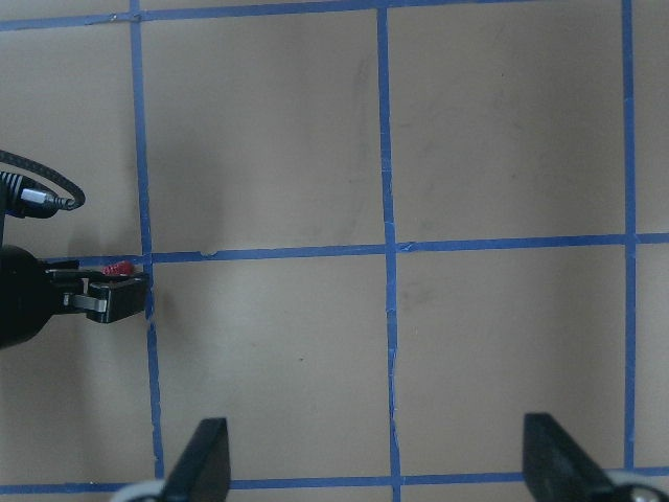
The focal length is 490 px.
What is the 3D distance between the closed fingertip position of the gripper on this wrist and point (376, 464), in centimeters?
37.1

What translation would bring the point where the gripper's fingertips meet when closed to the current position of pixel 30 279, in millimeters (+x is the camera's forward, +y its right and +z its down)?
(178, -225, -39)

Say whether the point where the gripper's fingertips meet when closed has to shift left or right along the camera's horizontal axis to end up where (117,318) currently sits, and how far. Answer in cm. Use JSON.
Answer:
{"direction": "left", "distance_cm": 18.1}

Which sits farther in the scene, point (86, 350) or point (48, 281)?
point (86, 350)

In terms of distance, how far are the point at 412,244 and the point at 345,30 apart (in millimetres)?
217

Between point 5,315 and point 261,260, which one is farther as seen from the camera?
point 261,260

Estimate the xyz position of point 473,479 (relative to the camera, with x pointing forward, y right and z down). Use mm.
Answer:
(493, 140, 231)

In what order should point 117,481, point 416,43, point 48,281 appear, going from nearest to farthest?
1. point 48,281
2. point 416,43
3. point 117,481

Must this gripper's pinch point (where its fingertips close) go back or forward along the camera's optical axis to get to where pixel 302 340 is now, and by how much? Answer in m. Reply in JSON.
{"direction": "forward", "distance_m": 0.328}

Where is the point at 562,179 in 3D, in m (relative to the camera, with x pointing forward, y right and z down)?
(0.474, 0.222, -0.072)

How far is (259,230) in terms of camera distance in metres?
0.483

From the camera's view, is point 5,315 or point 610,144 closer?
point 5,315

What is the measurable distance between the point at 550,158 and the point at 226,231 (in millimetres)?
326

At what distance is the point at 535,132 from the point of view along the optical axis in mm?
472

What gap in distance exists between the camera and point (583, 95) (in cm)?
46.9

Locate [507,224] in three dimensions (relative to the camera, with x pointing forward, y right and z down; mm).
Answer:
(478, 169, -28)

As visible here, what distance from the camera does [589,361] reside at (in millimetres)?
484

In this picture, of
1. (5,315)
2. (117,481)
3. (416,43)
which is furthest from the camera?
(117,481)

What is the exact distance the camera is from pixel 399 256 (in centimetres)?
48.2

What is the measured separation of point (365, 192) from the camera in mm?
479

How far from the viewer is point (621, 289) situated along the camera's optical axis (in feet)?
1.573

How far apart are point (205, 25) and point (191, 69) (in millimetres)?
44

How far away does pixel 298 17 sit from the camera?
470 mm

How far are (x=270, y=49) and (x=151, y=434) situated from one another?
40.4 cm

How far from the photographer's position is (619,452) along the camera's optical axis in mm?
489

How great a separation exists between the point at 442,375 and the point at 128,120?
0.403 metres

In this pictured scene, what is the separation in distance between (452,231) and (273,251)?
0.585ft
